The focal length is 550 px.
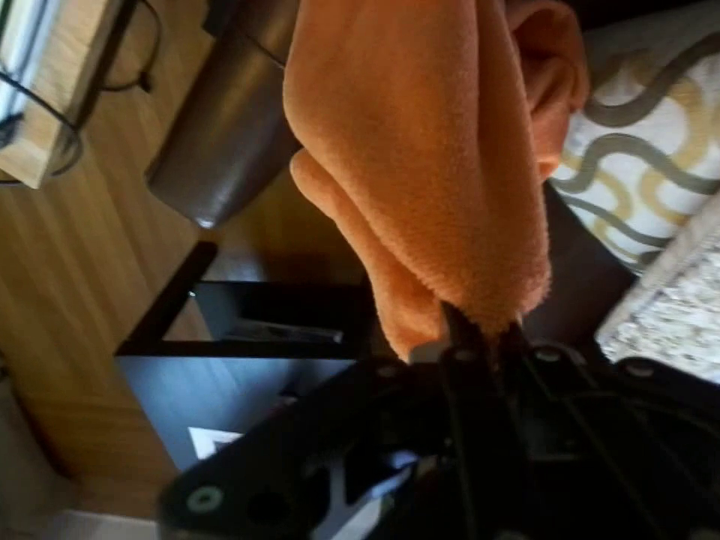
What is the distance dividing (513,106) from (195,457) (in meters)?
1.31

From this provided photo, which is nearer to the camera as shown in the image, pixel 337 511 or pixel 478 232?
pixel 337 511

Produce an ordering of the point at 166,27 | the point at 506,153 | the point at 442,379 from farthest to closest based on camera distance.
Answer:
1. the point at 166,27
2. the point at 506,153
3. the point at 442,379

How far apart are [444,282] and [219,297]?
1267 mm

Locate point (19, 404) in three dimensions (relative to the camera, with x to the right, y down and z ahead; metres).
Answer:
(-1.228, 0.487, 2.013)

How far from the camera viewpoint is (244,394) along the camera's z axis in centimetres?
114.3

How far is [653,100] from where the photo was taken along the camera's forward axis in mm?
492

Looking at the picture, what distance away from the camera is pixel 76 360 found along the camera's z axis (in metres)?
1.82

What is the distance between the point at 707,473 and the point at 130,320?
173.1 centimetres

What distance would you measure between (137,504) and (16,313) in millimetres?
1050

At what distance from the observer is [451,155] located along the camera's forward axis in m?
0.16

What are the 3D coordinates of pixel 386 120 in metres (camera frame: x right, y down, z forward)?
(0.008, -0.045, 0.165)

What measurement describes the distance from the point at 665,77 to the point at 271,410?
938 mm

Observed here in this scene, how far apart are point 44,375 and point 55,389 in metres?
0.07

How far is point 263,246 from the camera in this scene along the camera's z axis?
1433 millimetres

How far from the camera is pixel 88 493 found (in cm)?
232.9

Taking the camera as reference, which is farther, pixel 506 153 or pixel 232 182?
pixel 232 182

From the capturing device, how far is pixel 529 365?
0.12 m

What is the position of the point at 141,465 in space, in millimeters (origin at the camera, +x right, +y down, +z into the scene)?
(-847, 758, 2148)

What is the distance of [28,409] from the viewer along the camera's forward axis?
2.04 metres

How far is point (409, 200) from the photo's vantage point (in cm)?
15.8

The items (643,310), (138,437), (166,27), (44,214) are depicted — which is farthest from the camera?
(138,437)

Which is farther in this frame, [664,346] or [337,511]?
[664,346]
